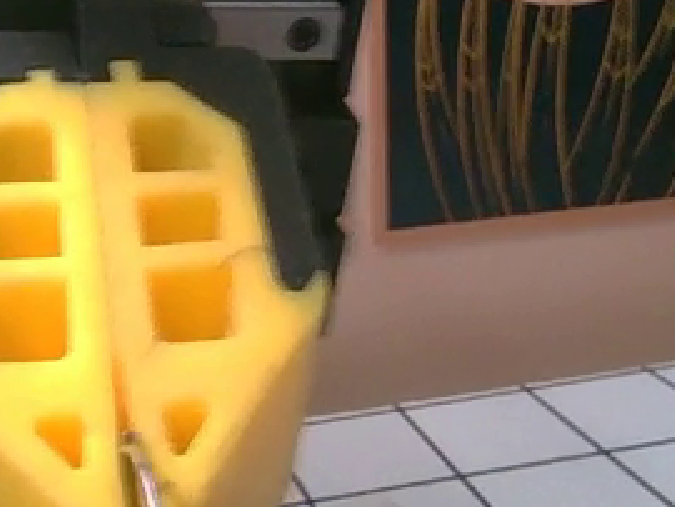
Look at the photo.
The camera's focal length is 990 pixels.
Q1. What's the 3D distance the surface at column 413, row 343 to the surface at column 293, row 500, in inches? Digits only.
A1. 9.0

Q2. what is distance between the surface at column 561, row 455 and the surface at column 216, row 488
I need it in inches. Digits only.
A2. 24.0

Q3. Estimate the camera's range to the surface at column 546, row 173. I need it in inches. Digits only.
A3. 32.6

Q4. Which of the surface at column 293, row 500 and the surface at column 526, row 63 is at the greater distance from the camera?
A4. surface at column 526, row 63

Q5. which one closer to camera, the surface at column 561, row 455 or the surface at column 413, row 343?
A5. surface at column 561, row 455

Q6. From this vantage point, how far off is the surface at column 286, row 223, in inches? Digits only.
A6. 4.6

